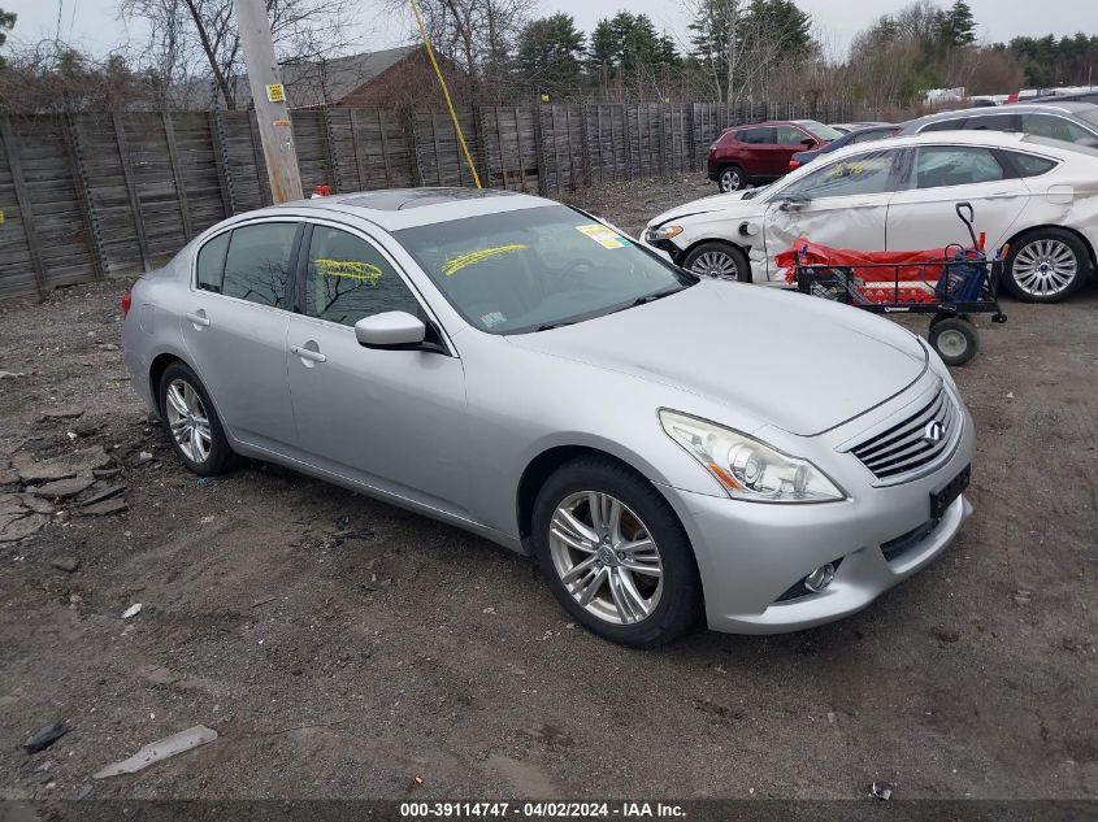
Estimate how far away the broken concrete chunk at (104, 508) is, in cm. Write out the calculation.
Opposite edges: (81, 514), (127, 502)
Physical span ≈ 26.9 cm
Span in pixels = √((127 - 81)² + (514 - 502)²) = 48 px
Focal length ≈ 900 px
Depth = focal length × physical span / span in pixels = 900 × 26.9 / 48 = 504.4 cm
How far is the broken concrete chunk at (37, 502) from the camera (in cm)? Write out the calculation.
Opposite edges: (19, 495), (55, 509)
Physical span ≈ 22.2 cm
Span in pixels = √((55 - 19)² + (509 - 495)²) = 39 px
Depth = focal length × physical span / span in pixels = 900 × 22.2 / 39 = 512.3 cm
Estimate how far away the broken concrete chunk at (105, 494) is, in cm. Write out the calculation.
Opposite edges: (81, 505), (124, 485)
Physical span ≈ 27.8 cm
Span in pixels = √((124 - 81)² + (505 - 485)²) = 47 px
Depth = focal length × physical span / span in pixels = 900 × 27.8 / 47 = 532.3 cm
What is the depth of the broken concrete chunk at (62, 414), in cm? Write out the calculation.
Opposite edges: (41, 414), (84, 413)
Physical span ≈ 32.0 cm
Span in pixels = √((84 - 41)² + (414 - 413)²) = 43 px
Depth = focal length × physical span / span in pixels = 900 × 32.0 / 43 = 669.8 cm
